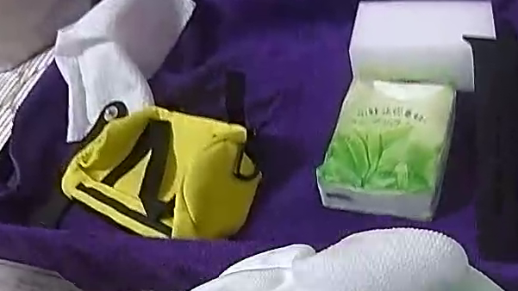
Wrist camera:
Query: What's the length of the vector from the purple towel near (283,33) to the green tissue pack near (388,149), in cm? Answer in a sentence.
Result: The direct distance between the purple towel near (283,33) and the green tissue pack near (388,149) works out to 15.0 cm.
